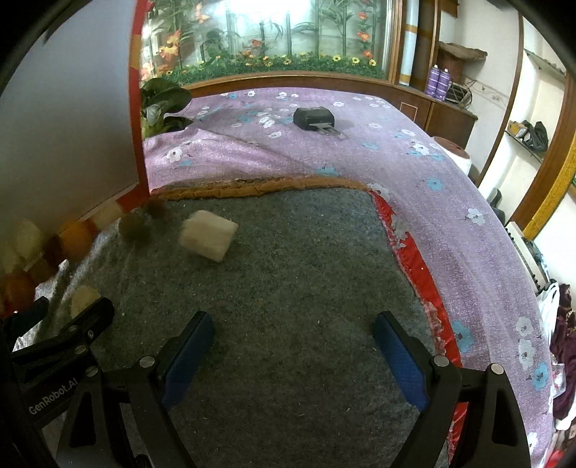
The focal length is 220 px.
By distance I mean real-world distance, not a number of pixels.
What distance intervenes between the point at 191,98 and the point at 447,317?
1.491ft

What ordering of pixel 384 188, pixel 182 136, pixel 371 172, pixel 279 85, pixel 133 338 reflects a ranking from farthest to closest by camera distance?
pixel 279 85, pixel 182 136, pixel 371 172, pixel 384 188, pixel 133 338

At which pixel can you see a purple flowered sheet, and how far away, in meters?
(360, 151), 0.236 meters

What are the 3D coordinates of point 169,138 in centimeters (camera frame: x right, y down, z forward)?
(-18.6, -18.0, 26.7)

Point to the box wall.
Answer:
(65,126)

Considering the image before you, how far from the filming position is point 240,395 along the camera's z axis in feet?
0.301

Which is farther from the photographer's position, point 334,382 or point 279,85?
point 279,85

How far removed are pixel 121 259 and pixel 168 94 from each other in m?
0.290

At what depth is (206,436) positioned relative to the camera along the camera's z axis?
7.6 centimetres

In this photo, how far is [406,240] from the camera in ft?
0.460

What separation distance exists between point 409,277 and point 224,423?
13.4 centimetres

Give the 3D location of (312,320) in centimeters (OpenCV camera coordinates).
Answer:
(1.2, 3.4, 11.5)

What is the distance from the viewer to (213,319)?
116 mm

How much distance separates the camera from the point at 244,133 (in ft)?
0.902

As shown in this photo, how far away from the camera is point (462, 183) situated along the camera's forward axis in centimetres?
20.0

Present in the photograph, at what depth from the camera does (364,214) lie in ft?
0.503

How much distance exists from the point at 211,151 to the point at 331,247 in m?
0.184

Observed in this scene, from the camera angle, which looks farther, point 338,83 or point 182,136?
point 338,83

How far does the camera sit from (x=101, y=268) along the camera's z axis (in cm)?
13.4
